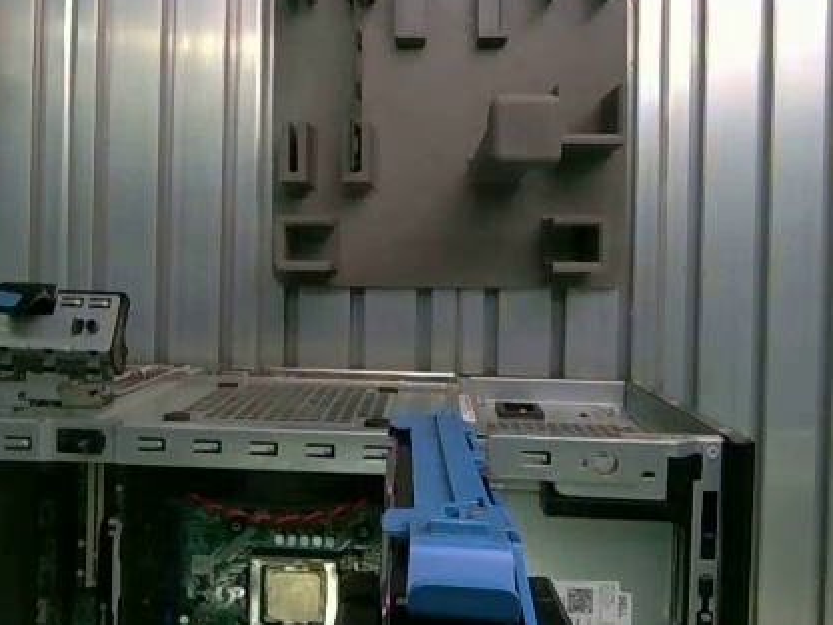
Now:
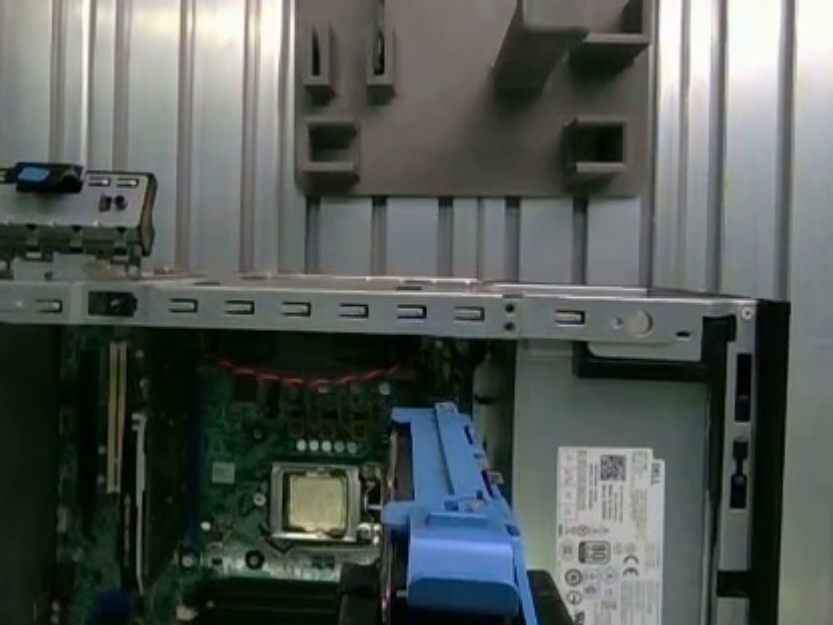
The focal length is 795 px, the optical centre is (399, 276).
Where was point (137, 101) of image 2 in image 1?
[116, 184]
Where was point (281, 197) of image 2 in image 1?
[260, 285]
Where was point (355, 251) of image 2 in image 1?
[334, 342]
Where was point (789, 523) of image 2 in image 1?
[767, 613]
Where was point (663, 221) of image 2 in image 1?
[642, 309]
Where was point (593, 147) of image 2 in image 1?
[570, 244]
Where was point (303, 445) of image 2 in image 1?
[281, 539]
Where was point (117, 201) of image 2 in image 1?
[89, 324]
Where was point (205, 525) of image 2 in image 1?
[183, 619]
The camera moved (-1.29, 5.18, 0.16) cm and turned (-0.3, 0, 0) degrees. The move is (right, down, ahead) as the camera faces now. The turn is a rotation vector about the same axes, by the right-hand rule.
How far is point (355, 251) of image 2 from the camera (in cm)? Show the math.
In image 1: (334, 342)
Lens distortion: small
Without the rotation = (334, 342) rotated by (0.3, 0, 0) degrees = (334, 338)
Shift in y = 338 - 251 = 87 px
Pixels from centre = 338 - 276 = 62 px
Depth = (focal length * move down - pixels from centre * move ahead) / shift = (795 * 5.18 - 62 * 0.16) / 87 = (4118.1 - 9.92) / 87 = 4108.18 / 87 = 47.2 cm
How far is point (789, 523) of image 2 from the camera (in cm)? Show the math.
In image 1: (767, 613)
Lens distortion: small
Without the rotation = (767, 613) rotated by (0.3, 0, 0) degrees = (766, 608)
Shift in y = 608 - 523 = 85 px
Pixels from centre = 608 - 276 = 332 px
Depth = (focal length * move down - pixels from centre * move ahead) / shift = (795 * 5.18 - 332 * 0.16) / 85 = (4118.1 - 53.12) / 85 = 4064.98 / 85 = 47.8 cm
